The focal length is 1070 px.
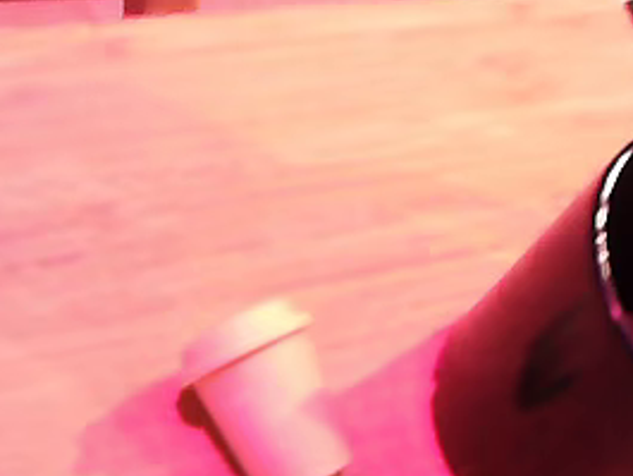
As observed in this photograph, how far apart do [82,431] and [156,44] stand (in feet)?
0.40

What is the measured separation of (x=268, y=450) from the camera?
0.842 ft

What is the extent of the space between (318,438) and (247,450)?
0.059 ft

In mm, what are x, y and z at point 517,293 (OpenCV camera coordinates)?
(49, 13, 261)

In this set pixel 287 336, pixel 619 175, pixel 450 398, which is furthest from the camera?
pixel 450 398

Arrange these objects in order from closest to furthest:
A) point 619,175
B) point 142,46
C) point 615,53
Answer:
point 619,175, point 142,46, point 615,53

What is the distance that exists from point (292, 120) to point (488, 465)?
12.2cm

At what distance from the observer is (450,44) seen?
0.36m

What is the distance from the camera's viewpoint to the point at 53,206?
29.8 centimetres

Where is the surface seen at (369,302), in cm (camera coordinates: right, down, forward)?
(1.5, 1.9, 30.9)

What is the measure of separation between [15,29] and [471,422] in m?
0.17

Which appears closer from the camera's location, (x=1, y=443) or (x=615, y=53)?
(x=1, y=443)

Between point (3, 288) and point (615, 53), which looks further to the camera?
point (615, 53)

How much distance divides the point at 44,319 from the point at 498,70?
173mm

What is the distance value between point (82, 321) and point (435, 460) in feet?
0.34

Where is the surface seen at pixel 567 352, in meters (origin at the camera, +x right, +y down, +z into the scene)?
(0.055, 0.025, 0.233)

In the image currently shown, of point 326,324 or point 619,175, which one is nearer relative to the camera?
point 619,175

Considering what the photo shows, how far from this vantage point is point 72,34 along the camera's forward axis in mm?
325

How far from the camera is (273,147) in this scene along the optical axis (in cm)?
32.5

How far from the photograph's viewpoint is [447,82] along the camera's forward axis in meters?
0.35

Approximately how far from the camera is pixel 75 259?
0.29 meters

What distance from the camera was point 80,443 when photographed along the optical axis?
0.27 meters

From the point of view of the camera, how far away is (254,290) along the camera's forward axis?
302mm
